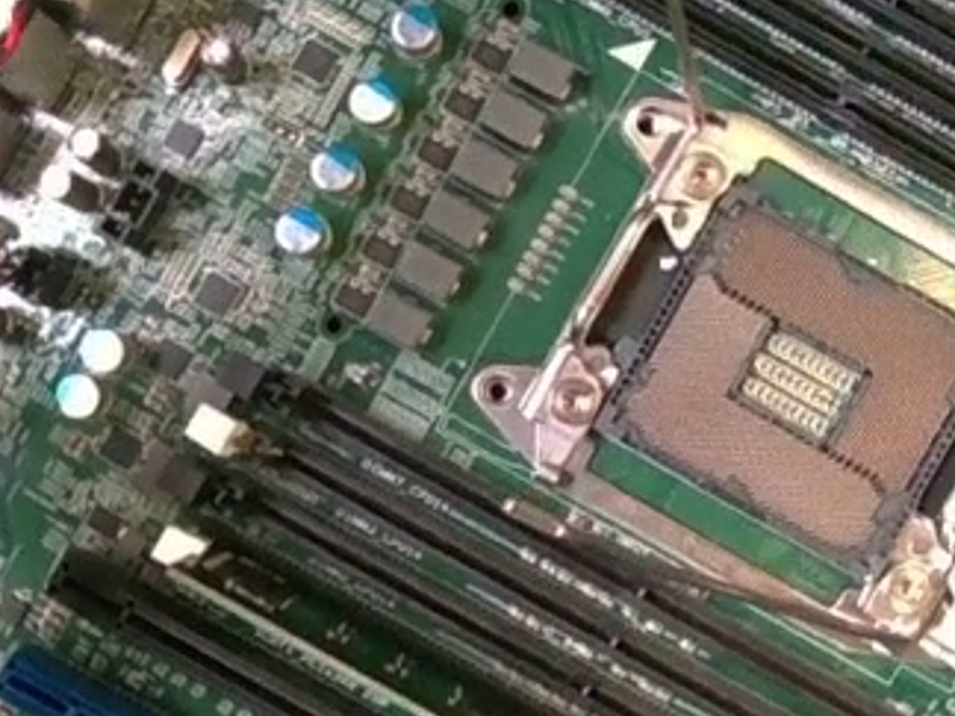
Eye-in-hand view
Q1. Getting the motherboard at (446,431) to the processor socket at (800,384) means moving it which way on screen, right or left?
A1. right

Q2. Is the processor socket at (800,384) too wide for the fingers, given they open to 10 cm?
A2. no

